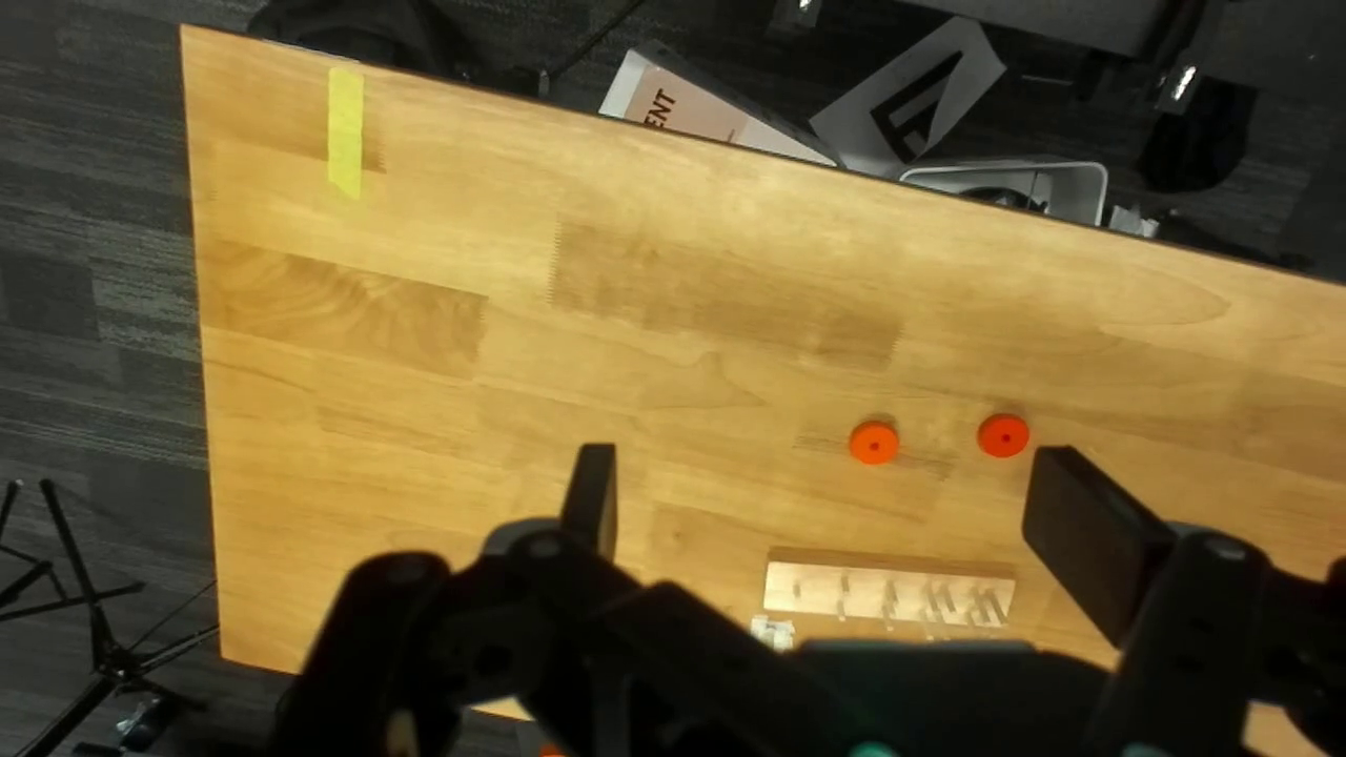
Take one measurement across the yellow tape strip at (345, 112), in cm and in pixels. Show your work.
Physical span ≈ 8.6 cm
Endpoints: (344, 191), (346, 69)
Apparent span = √((346 - 344)² + (191 - 69)²) = 122 px
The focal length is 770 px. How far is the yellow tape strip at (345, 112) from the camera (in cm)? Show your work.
Depth = focal length · physical span / apparent span = 770 · 8.6 / 122 = 54.3 cm
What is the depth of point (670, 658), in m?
0.085
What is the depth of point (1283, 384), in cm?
59.1
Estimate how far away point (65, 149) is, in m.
1.380
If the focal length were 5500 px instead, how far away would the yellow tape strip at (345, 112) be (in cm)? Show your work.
Depth = focal length · physical span / apparent span = 5500 · 8.6 / 122 = 387.7 cm
